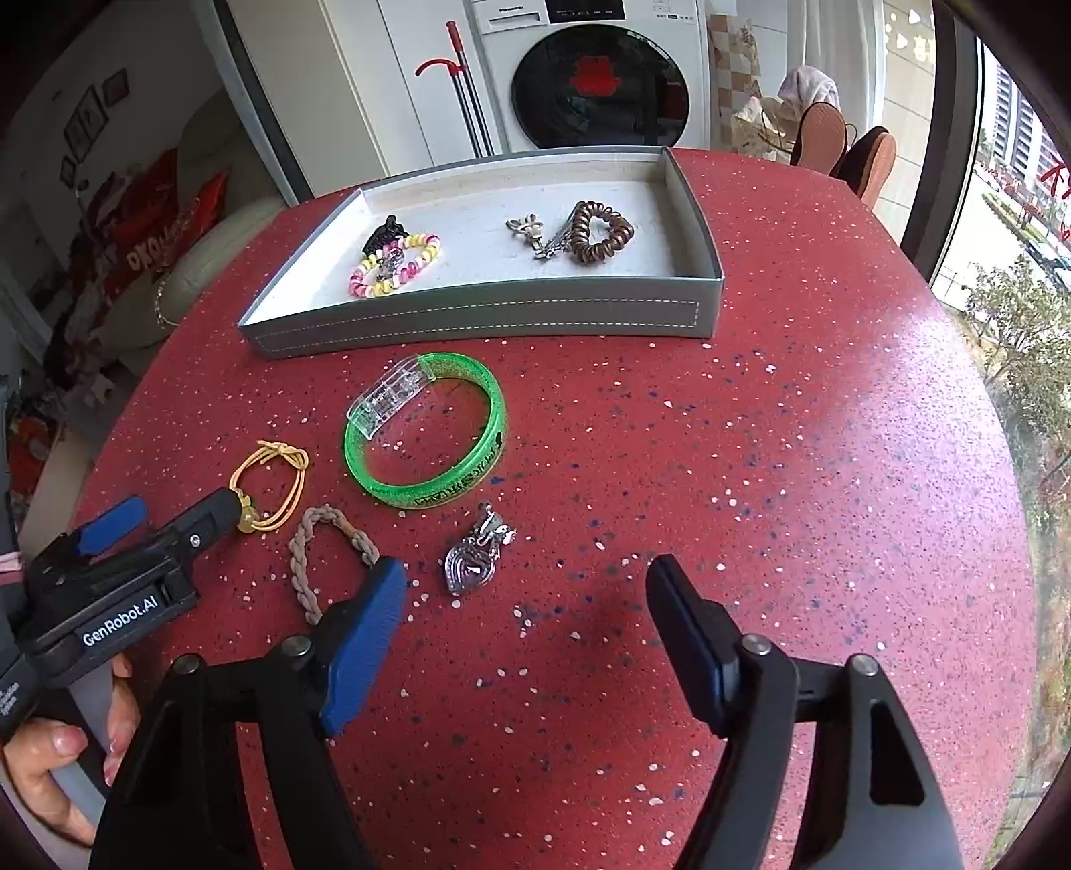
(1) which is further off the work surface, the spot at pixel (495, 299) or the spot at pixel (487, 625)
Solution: The spot at pixel (495, 299) is higher.
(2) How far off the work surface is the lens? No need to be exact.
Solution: The camera is at 14 centimetres.
